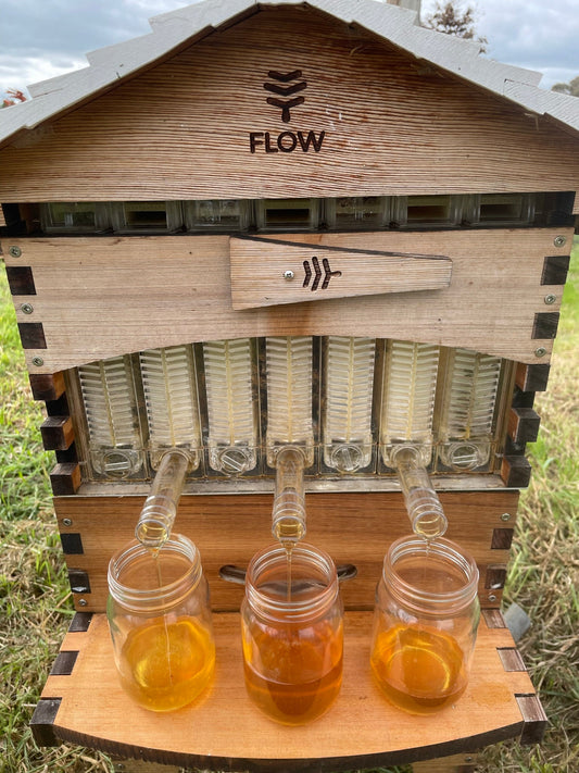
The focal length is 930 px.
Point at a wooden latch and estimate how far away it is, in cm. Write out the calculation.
Location: (325, 269)
Opposite edges: (231, 271), (451, 269)
Size in the image = √((451 − 231)² + (271 − 269)²) = 220 px
Actual size ≈ 15.6 cm
Depth = focal length × actual size ÷ size in the image = 930 × 15.6 ÷ 220 = 65.9 cm
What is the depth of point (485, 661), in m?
0.747
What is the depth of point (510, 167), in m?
0.650
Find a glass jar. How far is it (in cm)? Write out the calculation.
Location: (291, 632)
Opposite edges: (291, 551), (293, 723)
Size in the image = √((293 − 291)² + (723 − 551)²) = 172 px
Actual size ≈ 12.8 cm
Depth = focal length × actual size ÷ size in the image = 930 × 12.8 ÷ 172 = 69.2 cm
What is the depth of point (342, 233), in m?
0.663
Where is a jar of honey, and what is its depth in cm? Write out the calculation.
Location: (425, 623)
Opposite edges: (418, 712), (433, 540)
Size in the image = √((433 − 418)² + (712 − 540)²) = 173 px
Actual size ≈ 13.2 cm
Depth = focal length × actual size ÷ size in the image = 930 × 13.2 ÷ 173 = 71.0 cm
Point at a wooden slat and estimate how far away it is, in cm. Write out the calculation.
Location: (198, 294)
Opposite edges: (15, 298), (541, 294)
Size in the image = √((541 − 15)² + (298 − 294)²) = 526 px
Actual size ≈ 38.4 cm
Depth = focal length × actual size ÷ size in the image = 930 × 38.4 ÷ 526 = 67.9 cm
